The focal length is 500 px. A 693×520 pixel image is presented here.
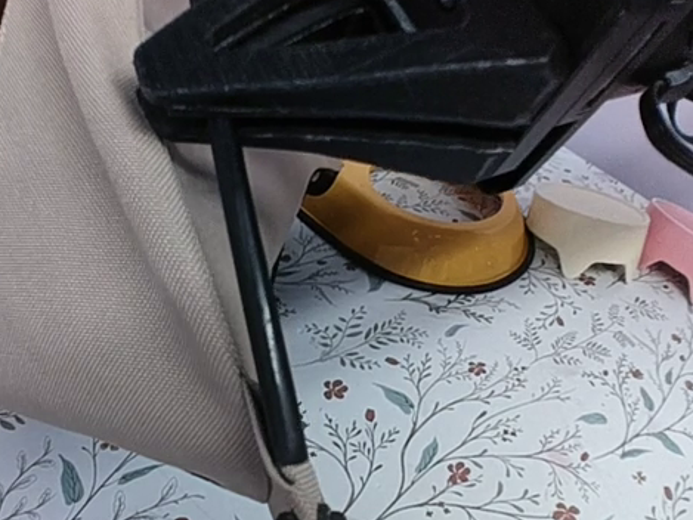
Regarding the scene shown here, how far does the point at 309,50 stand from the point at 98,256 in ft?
0.20

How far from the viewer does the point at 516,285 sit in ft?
1.40

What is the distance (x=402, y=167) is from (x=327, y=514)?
0.07 meters

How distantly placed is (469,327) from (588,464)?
0.14 m

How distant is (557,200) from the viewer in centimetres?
44.9

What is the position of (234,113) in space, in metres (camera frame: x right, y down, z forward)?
(-0.019, -0.026, 0.084)

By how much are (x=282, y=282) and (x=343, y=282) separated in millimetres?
48

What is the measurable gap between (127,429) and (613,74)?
0.13m

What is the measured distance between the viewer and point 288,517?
0.275ft

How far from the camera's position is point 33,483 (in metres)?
0.23

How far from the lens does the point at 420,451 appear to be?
288 millimetres

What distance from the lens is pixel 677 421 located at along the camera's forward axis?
0.32 m

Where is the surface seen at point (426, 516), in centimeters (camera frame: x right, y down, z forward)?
(4.6, 14.2, 25.4)

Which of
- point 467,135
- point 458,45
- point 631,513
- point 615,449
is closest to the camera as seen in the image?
point 458,45

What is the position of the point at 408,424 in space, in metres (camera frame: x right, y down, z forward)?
(0.040, 0.102, 0.302)

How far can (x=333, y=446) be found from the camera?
11.21 inches

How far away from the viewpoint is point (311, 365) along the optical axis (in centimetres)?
33.2

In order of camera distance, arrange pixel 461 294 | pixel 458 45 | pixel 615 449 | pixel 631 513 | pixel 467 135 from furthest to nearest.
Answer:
pixel 461 294
pixel 615 449
pixel 631 513
pixel 467 135
pixel 458 45

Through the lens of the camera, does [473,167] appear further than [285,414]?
Yes

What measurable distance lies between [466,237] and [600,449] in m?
0.20

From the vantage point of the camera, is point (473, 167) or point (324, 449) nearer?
point (473, 167)

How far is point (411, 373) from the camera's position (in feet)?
1.10

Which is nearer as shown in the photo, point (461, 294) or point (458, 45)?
point (458, 45)
